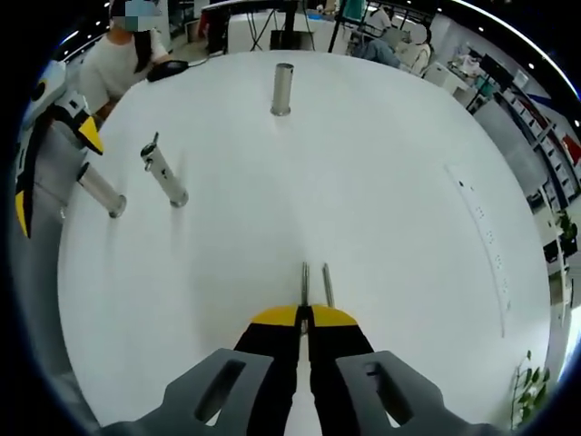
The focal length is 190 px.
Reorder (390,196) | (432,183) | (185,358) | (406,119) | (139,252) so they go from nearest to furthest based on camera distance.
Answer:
(185,358), (139,252), (390,196), (432,183), (406,119)

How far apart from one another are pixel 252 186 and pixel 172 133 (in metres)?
0.140

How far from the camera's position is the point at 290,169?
0.172m

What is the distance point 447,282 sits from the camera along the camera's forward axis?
144 millimetres

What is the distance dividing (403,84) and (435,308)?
53.6 cm

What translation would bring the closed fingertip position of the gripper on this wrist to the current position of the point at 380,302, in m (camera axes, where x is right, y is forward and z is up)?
(0.059, 0.005, -0.001)

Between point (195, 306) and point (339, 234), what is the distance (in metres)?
0.123

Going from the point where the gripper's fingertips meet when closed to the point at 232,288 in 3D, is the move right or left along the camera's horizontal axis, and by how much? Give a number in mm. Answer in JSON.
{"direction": "left", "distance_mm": 51}

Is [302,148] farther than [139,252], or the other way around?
[302,148]

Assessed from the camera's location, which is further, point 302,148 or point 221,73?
point 221,73

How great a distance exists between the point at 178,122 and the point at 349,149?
0.217m

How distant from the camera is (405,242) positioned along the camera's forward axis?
6.14 inches

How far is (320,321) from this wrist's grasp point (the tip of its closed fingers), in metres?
0.043

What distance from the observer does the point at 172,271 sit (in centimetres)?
11.9

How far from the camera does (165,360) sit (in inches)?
3.46

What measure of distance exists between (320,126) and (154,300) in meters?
0.239

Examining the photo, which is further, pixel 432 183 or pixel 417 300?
pixel 432 183

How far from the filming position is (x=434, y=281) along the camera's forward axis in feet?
0.471

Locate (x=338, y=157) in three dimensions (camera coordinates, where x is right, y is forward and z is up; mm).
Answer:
(39, 187, 66)

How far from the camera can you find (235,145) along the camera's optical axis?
17.7 cm

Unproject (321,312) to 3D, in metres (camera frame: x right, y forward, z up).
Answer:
(0.012, 0.095, -0.049)

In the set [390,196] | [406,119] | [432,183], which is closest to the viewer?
[390,196]

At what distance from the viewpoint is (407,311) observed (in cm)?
13.0

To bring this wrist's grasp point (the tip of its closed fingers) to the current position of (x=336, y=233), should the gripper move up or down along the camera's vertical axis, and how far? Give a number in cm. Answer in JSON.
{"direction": "up", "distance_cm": 5.2}

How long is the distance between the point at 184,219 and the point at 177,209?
1.4 centimetres

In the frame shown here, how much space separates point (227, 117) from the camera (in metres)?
0.197

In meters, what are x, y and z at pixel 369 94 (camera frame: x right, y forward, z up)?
(0.124, 0.275, 0.228)
